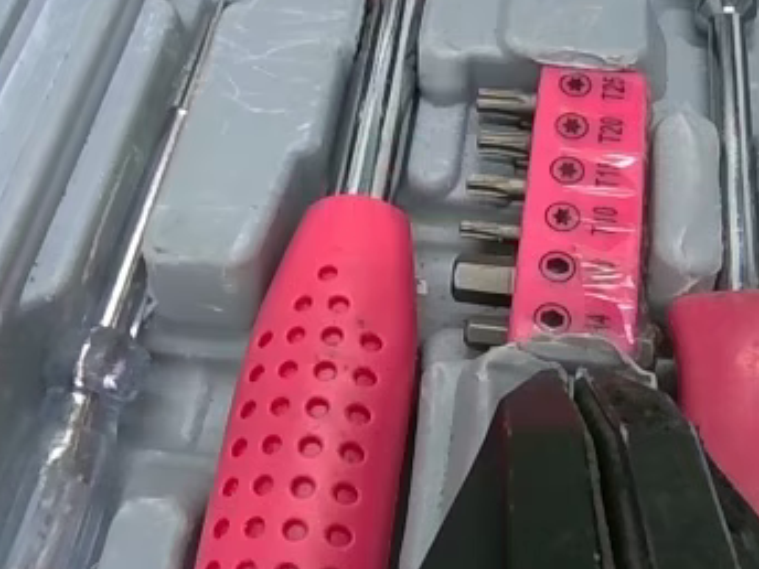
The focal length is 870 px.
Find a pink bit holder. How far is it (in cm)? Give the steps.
Position in the image: (585, 204)
Edge pixels: (524, 202), (643, 212)
Size in the image = √((643 - 524)² + (212 - 202)²) = 119 px
Real size ≈ 1.6 cm
Distance from the camera = focal length × real size / size in the image = 870 × 1.6 / 119 = 11.7 cm
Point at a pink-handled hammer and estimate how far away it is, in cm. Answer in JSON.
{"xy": [343, 446], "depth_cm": 9.9}
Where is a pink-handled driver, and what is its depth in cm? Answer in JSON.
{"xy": [753, 376], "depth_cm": 10.3}
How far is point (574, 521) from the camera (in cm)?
6.6
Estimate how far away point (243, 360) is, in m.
0.105
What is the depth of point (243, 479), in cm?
9.6
